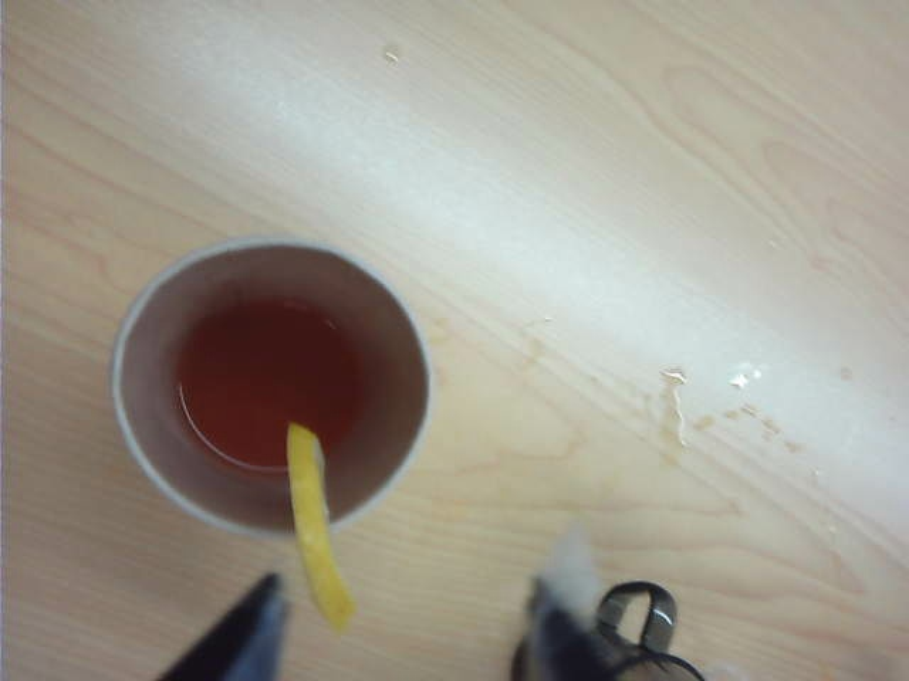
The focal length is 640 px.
need to line the fingers up with the lemon slice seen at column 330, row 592, which way, left or right?
=> left
How far does the TCP still need to travel forward to reach the level of the lemon slice?
=> 3.2 cm
